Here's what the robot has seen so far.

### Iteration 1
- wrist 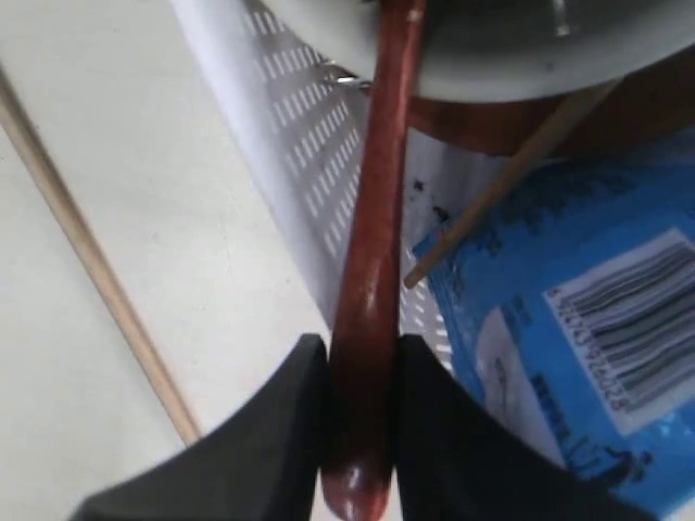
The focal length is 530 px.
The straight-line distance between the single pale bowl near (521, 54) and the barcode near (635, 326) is 0.05m.
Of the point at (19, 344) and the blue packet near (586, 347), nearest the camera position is the blue packet near (586, 347).
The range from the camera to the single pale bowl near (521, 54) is 0.10m.

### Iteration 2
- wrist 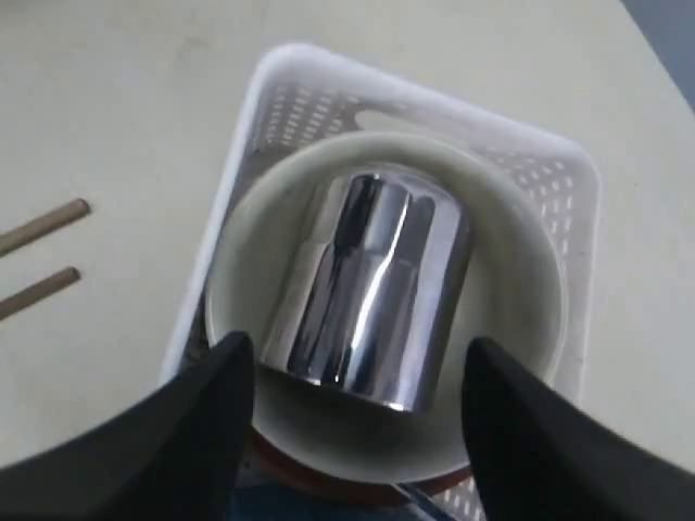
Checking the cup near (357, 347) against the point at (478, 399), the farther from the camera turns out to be the cup near (357, 347).
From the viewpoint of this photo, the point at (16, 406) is 0.23m away.
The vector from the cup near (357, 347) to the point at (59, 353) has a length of 0.14m.
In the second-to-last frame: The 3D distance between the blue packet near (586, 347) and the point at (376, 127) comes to 0.06m.
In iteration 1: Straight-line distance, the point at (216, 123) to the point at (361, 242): 0.10m.
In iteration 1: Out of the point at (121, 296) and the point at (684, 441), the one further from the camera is the point at (121, 296).
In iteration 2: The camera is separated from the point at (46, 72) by 0.25m.
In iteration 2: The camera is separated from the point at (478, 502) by 0.24m.
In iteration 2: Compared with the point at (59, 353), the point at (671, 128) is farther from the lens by 0.12m.
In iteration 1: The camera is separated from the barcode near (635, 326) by 0.09m.
